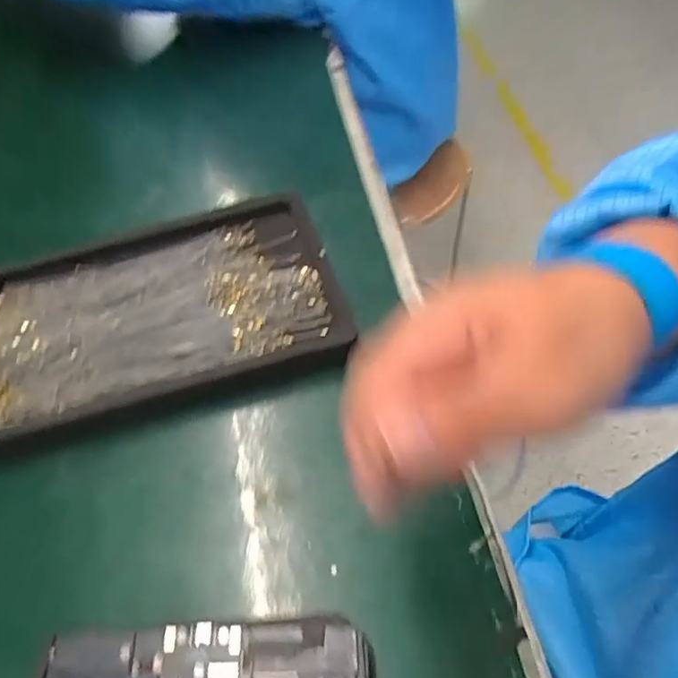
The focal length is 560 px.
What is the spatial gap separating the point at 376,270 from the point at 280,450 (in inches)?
6.45

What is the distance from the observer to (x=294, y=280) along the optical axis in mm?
406

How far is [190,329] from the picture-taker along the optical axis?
14.64 inches

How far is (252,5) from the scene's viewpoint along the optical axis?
627 mm

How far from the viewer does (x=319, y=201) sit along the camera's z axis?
474 millimetres

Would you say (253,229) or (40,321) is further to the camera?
(253,229)

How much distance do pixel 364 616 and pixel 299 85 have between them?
64.6 centimetres

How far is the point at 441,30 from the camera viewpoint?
1279 millimetres

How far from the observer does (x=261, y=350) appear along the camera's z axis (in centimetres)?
36.7

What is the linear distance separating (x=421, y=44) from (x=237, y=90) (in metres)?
0.672

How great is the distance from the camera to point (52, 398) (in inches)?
13.55

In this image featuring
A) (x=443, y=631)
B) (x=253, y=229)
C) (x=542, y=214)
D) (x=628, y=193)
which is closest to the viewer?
(x=628, y=193)

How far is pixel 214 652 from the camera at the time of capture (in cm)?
24.5

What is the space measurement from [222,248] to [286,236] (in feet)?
0.161

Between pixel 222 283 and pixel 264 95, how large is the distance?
17.57 inches

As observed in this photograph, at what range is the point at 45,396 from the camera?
0.345 m

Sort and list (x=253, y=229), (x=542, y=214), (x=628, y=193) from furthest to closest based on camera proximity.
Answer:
(x=542, y=214)
(x=253, y=229)
(x=628, y=193)

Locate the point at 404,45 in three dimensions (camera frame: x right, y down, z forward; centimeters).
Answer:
(12.9, -59.0, 119.7)

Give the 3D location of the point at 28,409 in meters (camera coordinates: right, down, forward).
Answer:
(-0.196, 0.045, 0.340)

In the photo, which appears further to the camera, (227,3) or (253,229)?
(227,3)

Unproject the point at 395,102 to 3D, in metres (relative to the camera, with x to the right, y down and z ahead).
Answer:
(0.074, -0.314, 0.786)

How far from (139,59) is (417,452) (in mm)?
698

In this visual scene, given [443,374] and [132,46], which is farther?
[132,46]
